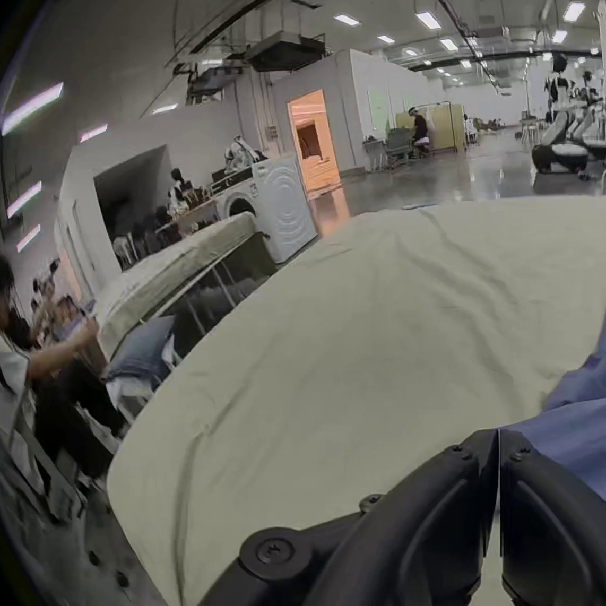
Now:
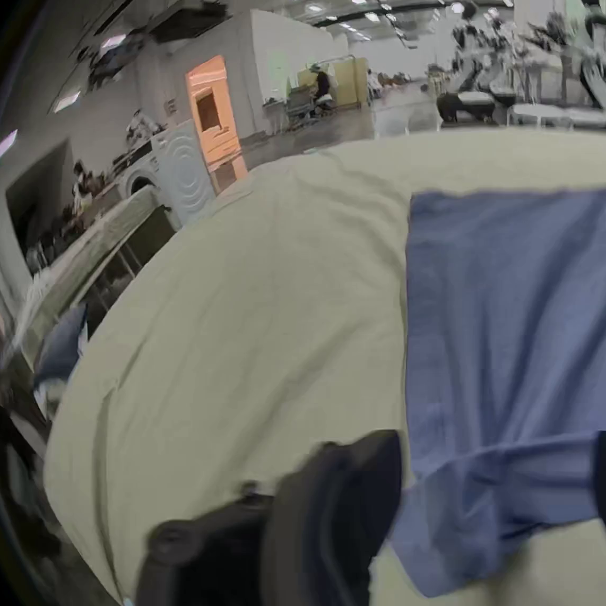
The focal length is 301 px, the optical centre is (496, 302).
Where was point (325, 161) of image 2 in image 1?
[425, 224]
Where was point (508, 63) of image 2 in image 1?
[600, 115]
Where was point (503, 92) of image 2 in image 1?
[595, 144]
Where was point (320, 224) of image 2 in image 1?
[420, 307]
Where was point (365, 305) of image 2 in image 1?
[463, 416]
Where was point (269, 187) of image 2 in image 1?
[368, 245]
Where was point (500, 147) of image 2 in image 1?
[599, 224]
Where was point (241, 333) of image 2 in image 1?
[339, 416]
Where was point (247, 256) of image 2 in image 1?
[346, 326]
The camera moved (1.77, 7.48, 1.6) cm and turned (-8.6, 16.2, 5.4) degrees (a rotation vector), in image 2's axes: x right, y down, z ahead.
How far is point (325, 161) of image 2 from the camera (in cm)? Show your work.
Match in image 1: (425, 224)
Lens distortion: too large to triangulate
Depth: about 67.9 cm
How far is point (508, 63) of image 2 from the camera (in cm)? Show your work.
Match in image 1: (600, 115)
Lens distortion: too large to triangulate
Depth: about 375.4 cm
